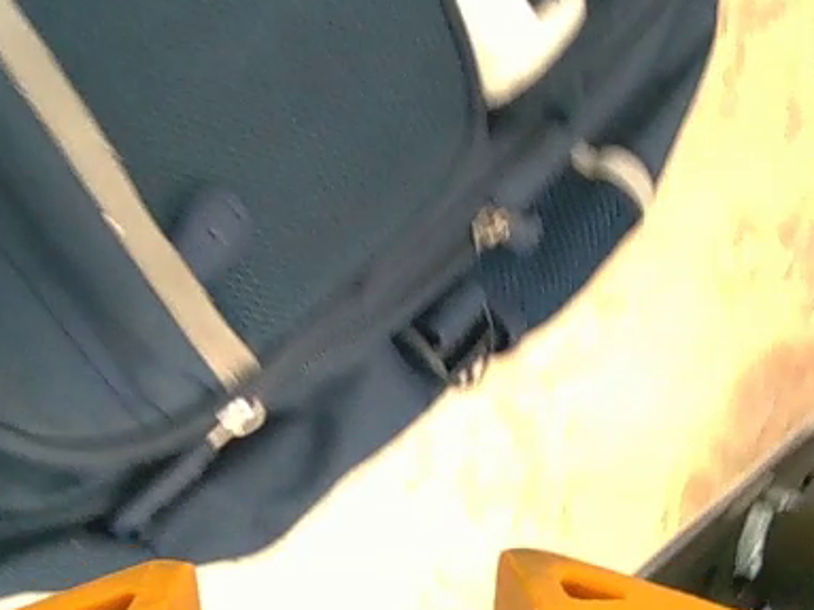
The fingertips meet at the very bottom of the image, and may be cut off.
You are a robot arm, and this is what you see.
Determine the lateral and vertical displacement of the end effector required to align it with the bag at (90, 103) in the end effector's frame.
Move 0.048 metres left and 0.034 metres up.
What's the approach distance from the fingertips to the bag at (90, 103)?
That'd be 0.088 metres.
